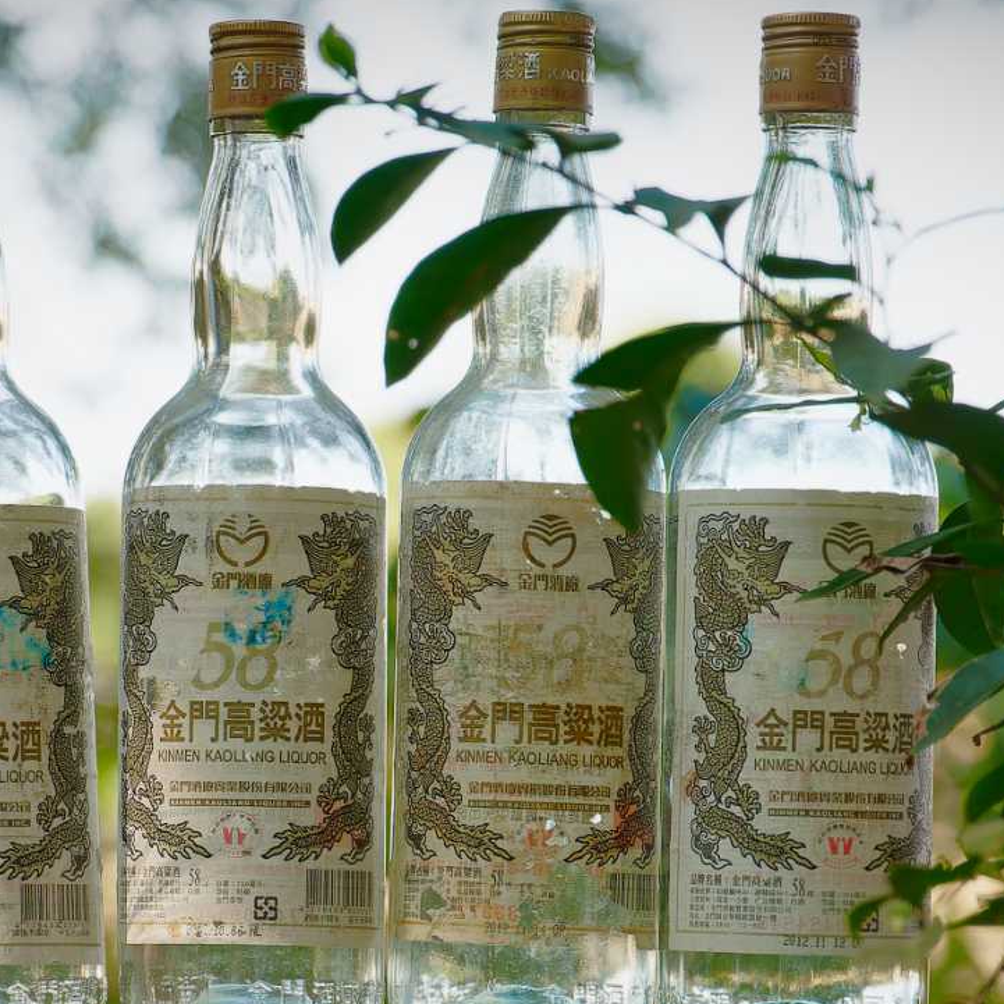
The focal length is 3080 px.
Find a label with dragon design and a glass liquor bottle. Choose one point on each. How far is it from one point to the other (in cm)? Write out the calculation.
Label with dragon design: at (797, 722), depth: about 86.9 cm
Glass liquor bottle: at (783, 653), depth: about 87.1 cm
Difference across the image: about 1.9 cm
Depth difference = 87.1 - 86.9 = 0.2 cm
Total distance = sqrt(difference across the image^2 + depth difference^2) = sqrt(1.9^2 + 0.2^2) = 1.9 cm
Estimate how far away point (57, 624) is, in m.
0.909
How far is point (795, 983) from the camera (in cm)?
90.9
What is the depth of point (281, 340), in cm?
94.2
